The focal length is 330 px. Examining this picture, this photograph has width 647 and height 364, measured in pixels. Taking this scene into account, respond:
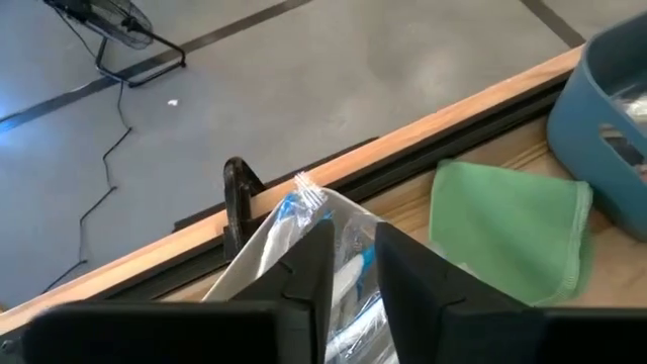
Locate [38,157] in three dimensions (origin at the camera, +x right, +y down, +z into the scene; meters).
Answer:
(-1.251, -0.120, 1.416)

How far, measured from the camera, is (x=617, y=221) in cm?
23.3

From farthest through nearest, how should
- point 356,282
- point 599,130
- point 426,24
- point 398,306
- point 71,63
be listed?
1. point 71,63
2. point 426,24
3. point 599,130
4. point 356,282
5. point 398,306

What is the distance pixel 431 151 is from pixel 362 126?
1.06 metres

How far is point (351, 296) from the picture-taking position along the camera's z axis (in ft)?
0.55

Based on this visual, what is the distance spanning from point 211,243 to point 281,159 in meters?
1.04

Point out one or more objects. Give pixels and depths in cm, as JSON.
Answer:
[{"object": "wrapped blue toothbrush", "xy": [293, 210], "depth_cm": 17.7}]

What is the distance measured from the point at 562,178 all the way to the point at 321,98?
47.07 inches

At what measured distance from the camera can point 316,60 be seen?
57.77 inches

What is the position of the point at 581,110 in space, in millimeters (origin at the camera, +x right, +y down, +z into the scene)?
(166, -48, 210)

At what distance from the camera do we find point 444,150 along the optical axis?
0.26 m

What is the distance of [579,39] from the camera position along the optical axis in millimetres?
1349

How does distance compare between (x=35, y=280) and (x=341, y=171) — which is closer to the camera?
(x=341, y=171)

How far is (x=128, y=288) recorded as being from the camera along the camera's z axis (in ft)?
0.80

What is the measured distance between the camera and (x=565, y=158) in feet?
0.80

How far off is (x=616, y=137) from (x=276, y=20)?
1.65 metres

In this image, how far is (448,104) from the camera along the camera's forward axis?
1.29 metres

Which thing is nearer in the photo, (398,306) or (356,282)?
(398,306)
